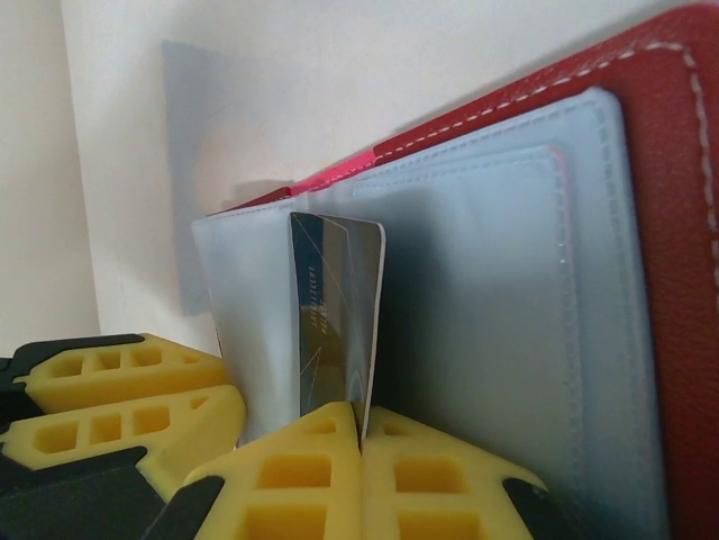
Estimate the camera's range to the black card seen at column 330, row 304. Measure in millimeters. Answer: approximately 101 mm
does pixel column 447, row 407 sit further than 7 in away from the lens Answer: no
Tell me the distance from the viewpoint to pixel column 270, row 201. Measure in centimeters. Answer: approximately 14.0 cm
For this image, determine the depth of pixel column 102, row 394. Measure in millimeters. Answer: approximately 143 mm
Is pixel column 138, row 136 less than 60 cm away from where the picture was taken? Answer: yes
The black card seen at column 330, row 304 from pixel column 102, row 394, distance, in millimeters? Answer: approximately 94 mm
